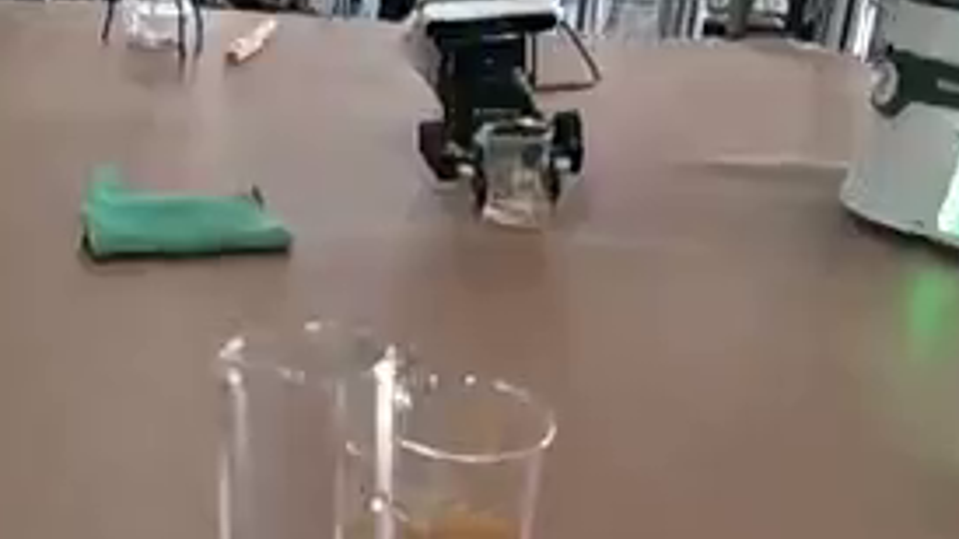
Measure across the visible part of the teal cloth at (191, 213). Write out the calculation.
Actual size ≈ 13.4 cm
Edge pixels: (85, 213), (267, 213)
Apparent size = 267 - 85 = 182 px
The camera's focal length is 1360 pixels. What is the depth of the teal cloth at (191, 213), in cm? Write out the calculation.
Depth = focal length · actual size / apparent size = 1360 · 13.4 / 182 = 100.1 cm
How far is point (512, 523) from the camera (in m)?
0.573
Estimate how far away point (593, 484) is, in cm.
72.6
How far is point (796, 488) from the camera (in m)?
0.738
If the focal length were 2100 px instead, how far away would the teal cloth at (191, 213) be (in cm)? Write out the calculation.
Depth = focal length · actual size / apparent size = 2100 · 13.4 / 182 = 154.6 cm
